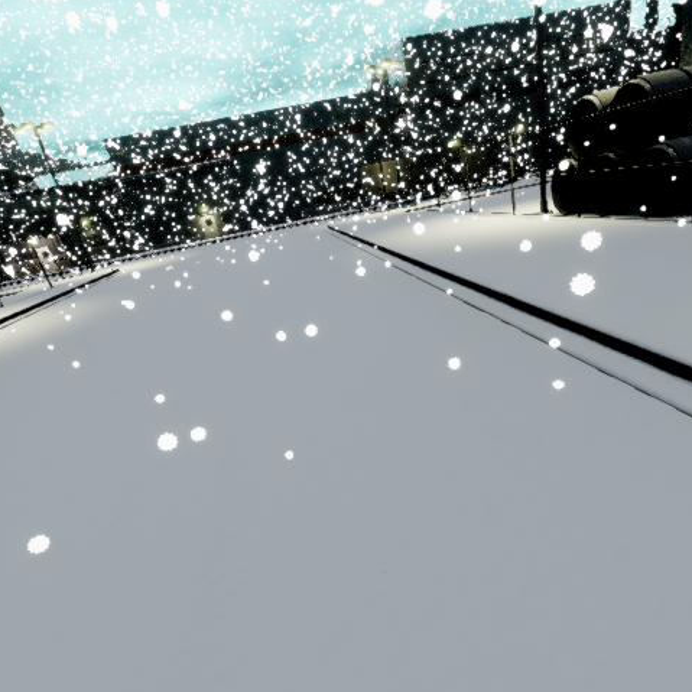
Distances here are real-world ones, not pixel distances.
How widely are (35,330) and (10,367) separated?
5.68 metres

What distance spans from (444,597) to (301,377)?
4622 mm

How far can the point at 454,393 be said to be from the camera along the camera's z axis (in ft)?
18.0

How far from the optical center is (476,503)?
3.58 m

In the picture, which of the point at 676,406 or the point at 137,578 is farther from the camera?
the point at 676,406

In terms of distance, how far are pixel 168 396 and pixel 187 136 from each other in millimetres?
49758

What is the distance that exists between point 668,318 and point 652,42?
68.5m

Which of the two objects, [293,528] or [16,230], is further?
[16,230]

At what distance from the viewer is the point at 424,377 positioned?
614cm

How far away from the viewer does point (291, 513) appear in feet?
12.9

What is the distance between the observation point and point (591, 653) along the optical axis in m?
2.26

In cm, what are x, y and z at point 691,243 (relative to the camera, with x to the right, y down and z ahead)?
(684, -200, 911)

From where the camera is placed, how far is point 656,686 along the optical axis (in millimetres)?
2051

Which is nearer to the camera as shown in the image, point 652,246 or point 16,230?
point 652,246

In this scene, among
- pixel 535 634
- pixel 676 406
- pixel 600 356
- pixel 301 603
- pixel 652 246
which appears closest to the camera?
pixel 535 634

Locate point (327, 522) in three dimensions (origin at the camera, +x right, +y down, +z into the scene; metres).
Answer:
(-0.15, 1.47, 3.71)

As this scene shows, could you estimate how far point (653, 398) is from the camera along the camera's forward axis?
4.51m

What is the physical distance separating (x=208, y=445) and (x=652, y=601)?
4555 millimetres

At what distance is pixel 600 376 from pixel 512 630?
3583mm

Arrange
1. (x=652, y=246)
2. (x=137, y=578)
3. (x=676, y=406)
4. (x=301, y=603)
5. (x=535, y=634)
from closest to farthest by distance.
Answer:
(x=535, y=634) < (x=301, y=603) < (x=137, y=578) < (x=676, y=406) < (x=652, y=246)

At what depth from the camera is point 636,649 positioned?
223cm

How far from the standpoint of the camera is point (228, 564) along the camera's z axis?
11.4 feet

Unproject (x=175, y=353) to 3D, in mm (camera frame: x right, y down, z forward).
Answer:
(-3596, 192, 9977)
